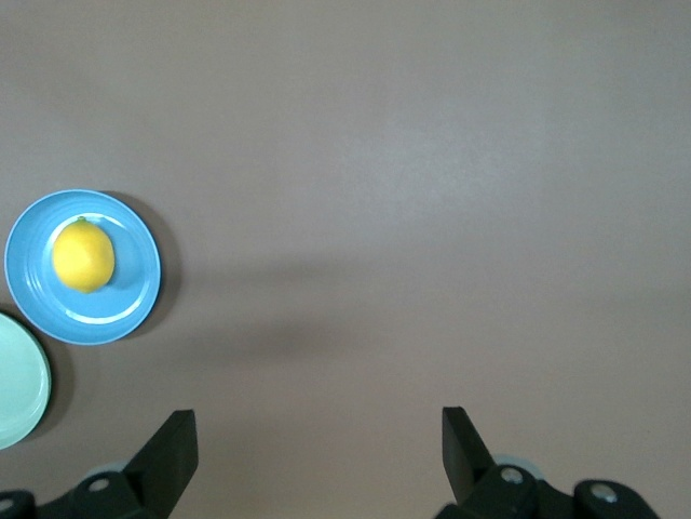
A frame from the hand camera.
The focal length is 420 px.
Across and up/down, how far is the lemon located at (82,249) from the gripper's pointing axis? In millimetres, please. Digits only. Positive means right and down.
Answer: (-295, -36)
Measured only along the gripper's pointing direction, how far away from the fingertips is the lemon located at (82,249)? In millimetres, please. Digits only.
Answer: 328
